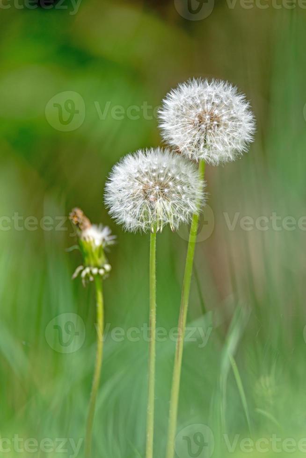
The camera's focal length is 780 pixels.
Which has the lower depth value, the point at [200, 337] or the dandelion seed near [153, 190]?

dandelion seed near [153, 190]

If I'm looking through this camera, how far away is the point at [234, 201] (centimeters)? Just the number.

48.7

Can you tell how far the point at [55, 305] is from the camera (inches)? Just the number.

17.5

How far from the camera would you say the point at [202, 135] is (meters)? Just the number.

0.345

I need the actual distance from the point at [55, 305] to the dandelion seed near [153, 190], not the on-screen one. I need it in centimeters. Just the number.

12.9

